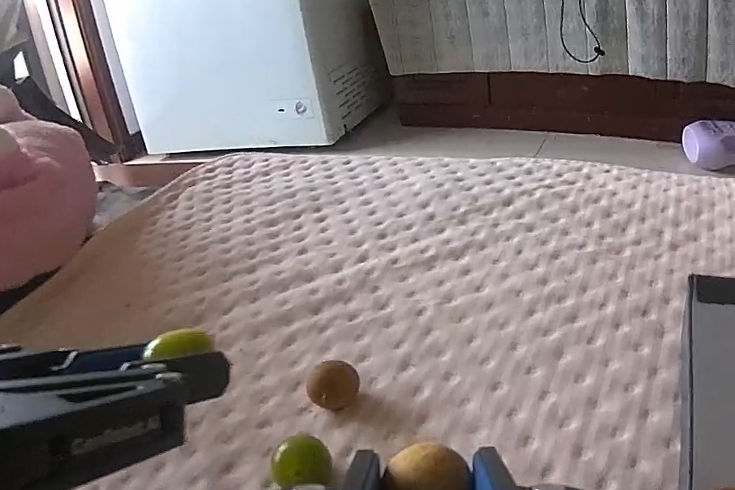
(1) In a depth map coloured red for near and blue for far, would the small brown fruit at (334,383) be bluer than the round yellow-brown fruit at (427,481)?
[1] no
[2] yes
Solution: 2
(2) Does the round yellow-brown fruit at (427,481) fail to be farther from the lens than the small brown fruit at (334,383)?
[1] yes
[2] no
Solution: 1
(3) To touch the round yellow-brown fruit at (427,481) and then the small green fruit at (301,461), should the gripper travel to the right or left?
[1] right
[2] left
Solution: 2
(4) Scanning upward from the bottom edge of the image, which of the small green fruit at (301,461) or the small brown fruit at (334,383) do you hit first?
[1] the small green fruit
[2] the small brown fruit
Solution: 1
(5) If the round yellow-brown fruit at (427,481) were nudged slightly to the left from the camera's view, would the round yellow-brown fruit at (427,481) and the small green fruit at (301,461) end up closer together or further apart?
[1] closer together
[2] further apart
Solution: 1
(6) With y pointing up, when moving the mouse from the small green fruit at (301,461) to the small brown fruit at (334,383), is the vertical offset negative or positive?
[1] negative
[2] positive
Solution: 2
